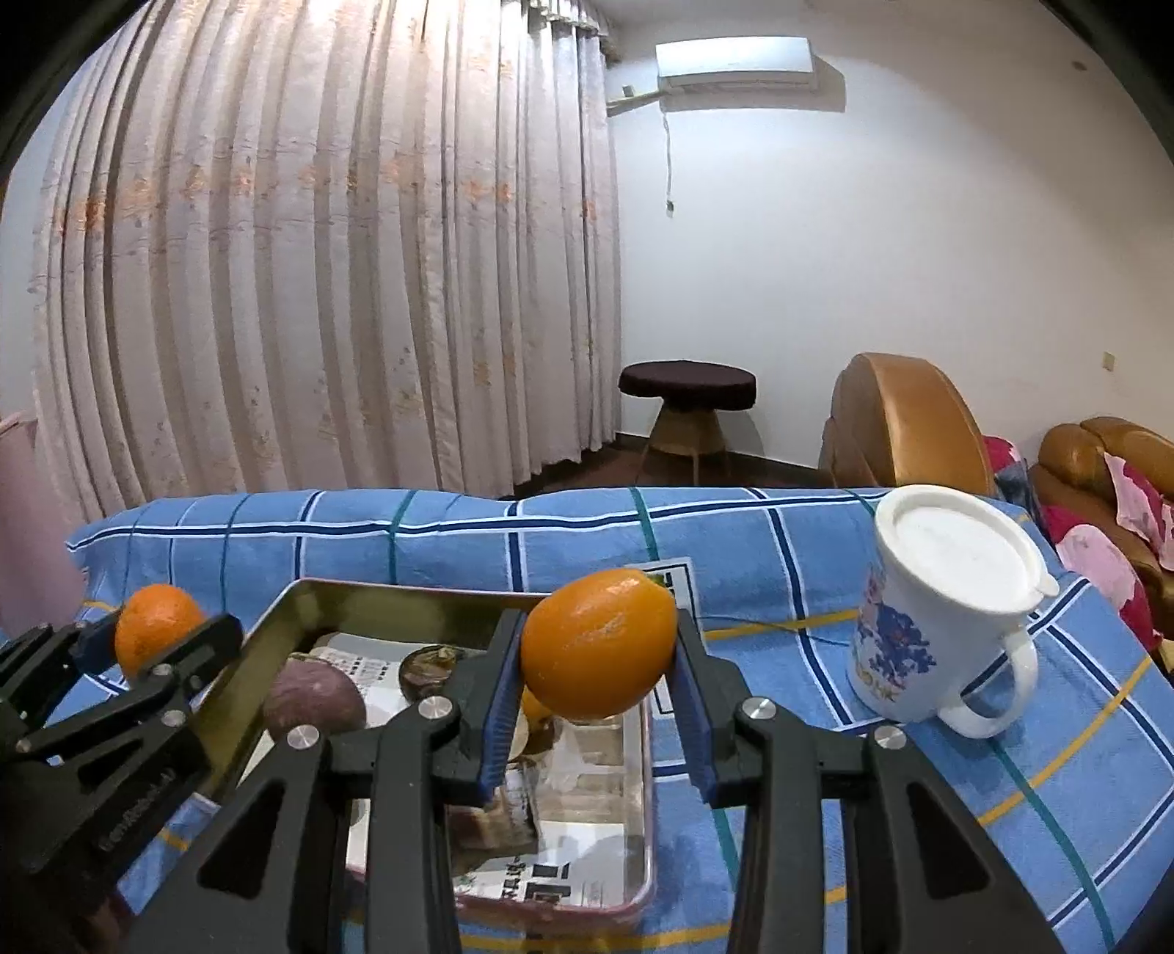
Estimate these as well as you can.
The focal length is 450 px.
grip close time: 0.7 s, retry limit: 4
**how wide would u say the oval orange @ <599, 644> is
[centimetres] Digits only.**
3.5

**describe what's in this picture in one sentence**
Black gripper jaws hold an orange fruit above a metal tray on a blue plaid cloth, with another gripper holding an orange fruit on the left, a white mug on the right, and a living room with curtains and brown leather seats behind.

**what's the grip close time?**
0.7 s

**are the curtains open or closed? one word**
Closed

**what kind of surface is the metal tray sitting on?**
It's on a surface covered with a blue plaid cloth.

**Which is more close to camera, the oval orange @ <599, 644> or the lid @ <961, 547>?**
oval orange

